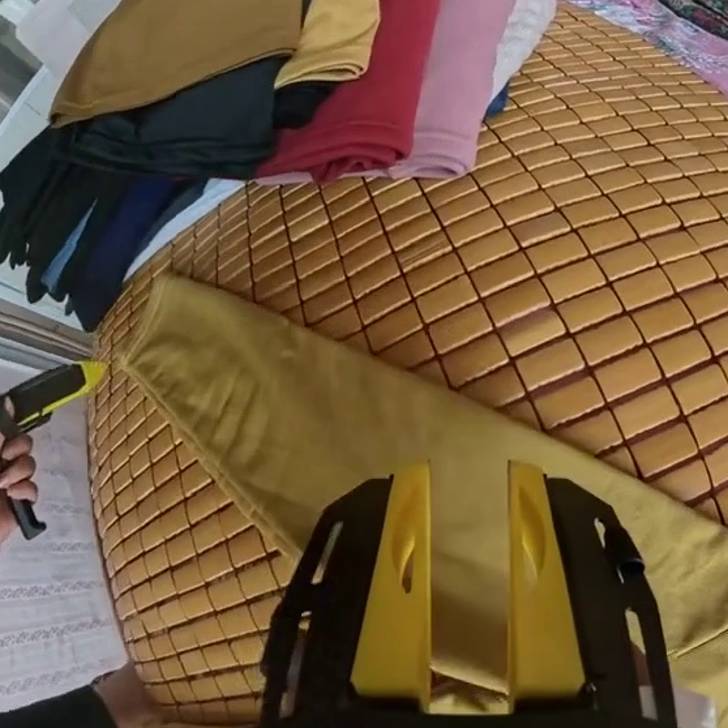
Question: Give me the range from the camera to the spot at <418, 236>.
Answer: 28.6 centimeters, roughly.

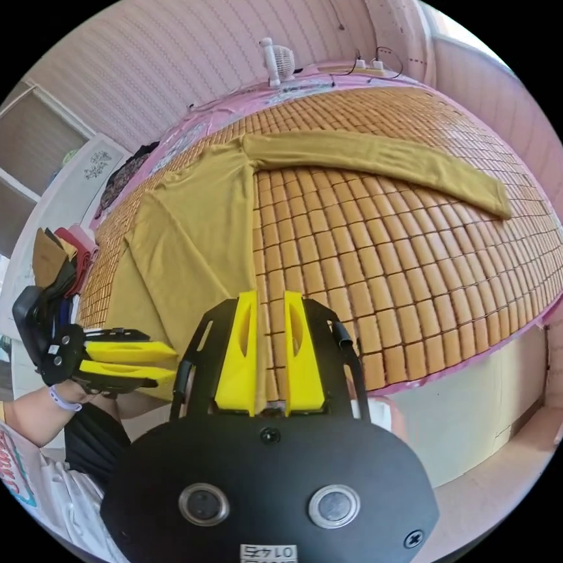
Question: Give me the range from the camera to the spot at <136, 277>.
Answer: 34.7 centimeters, roughly.

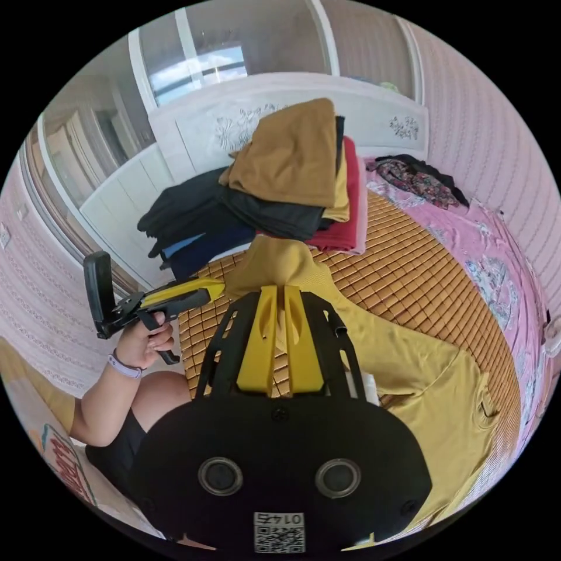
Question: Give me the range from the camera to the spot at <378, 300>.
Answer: 31.7 centimeters, roughly.

